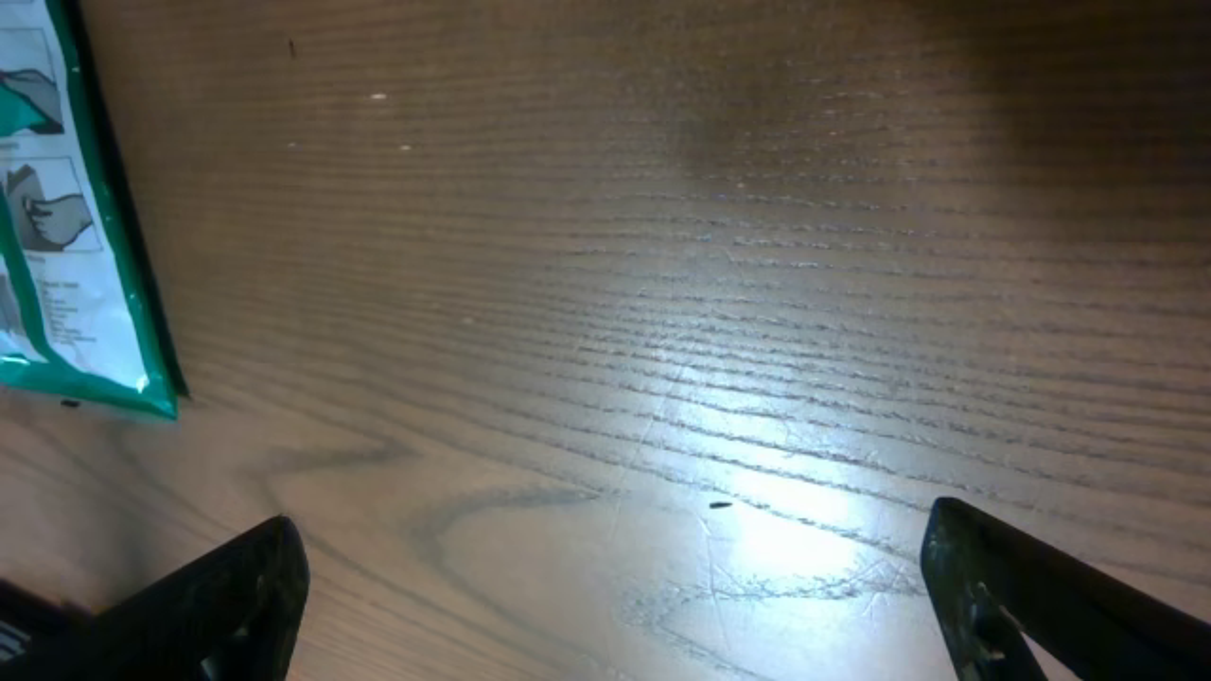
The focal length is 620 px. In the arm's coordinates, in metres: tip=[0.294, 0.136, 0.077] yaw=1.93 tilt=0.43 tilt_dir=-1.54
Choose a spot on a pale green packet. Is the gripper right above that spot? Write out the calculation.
Pale green packet: at (86, 349)
Going straight down, the gripper lands at: (728, 376)
Offset right in the image ~ -0.293 m
Offset up in the image ~ -0.026 m (as if seen from straight overhead; perspective puts the point's pixel above the landing spot)
Image right, in the arm's axes = (cos(yaw), sin(yaw)) = (cos(1.93), sin(1.93)) = (-0.352, 0.936)
Image up, in the arm's axes = (-sin(yaw), cos(yaw)) = (-0.936, -0.352)
Move = offset right * image right + offset up * image up = -0.293 * (-0.352, 0.936) + (-0.026) * (-0.936, -0.352) = (0.127, -0.265) m
Target = tip + move = (0.294, 0.136) + (0.127, -0.265) = (0.421, -0.129) m
Length of the move = sqrt(0.127**2 + (-0.265)**2) = 0.294 m
Lined up (within 0.02 m)? 0.294 >= 0.02, so no
